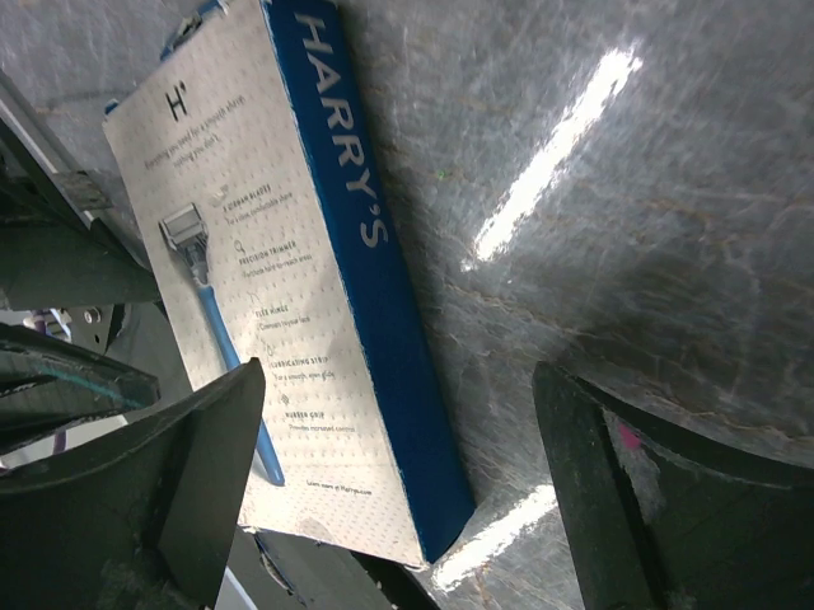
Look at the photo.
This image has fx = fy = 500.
Query: How far are the pincers' tips from the box at column 244, row 130, in inches?
Result: 3.6
